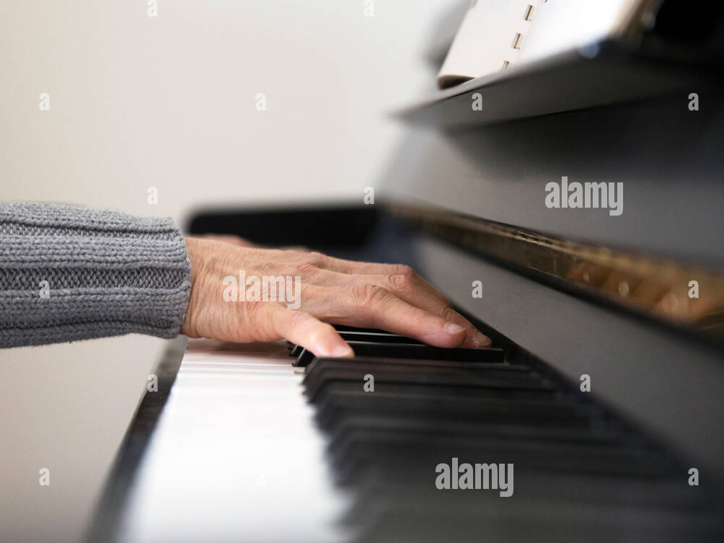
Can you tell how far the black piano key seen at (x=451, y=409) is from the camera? 0.379 meters.
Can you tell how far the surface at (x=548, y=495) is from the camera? 0.333 meters.
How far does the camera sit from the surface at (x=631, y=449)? 0.347 meters.
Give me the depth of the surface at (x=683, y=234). 0.360 meters.
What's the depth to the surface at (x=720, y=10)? 0.369 meters.
